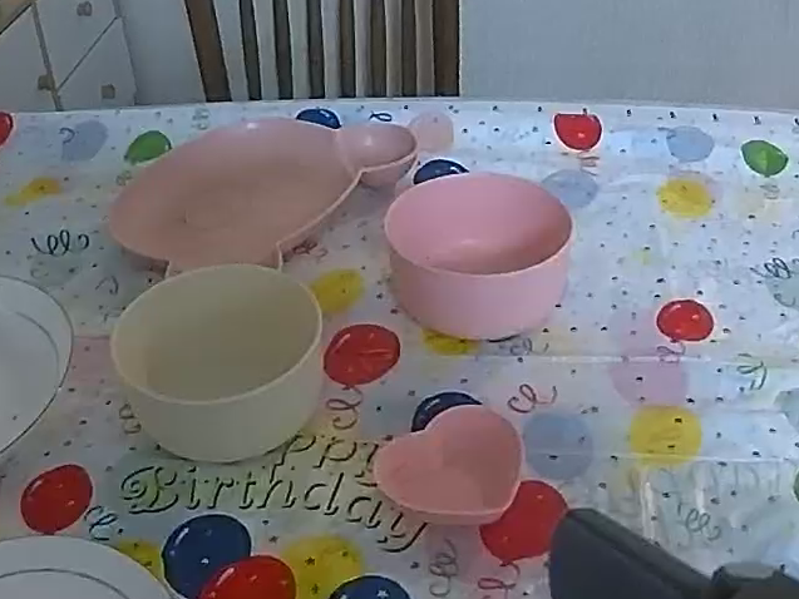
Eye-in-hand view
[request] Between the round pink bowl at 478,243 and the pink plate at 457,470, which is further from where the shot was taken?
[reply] the round pink bowl
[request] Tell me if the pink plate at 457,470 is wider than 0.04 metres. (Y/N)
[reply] Y
